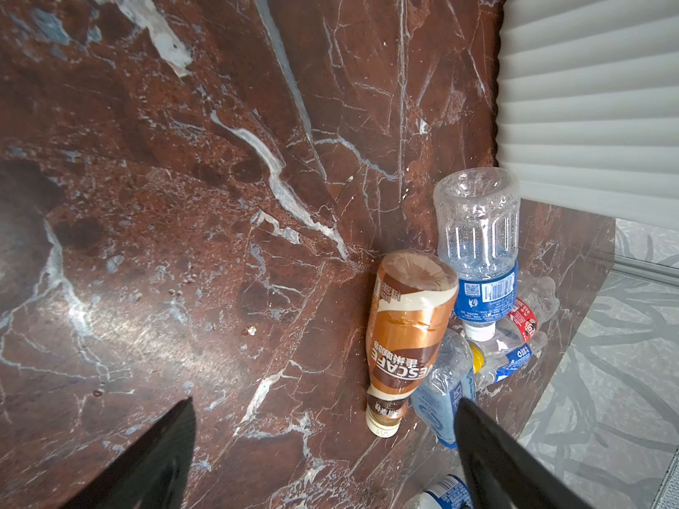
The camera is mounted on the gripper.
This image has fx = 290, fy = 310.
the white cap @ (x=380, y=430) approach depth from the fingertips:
10.6 cm
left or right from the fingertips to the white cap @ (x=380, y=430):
right
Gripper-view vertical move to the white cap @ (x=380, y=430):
down
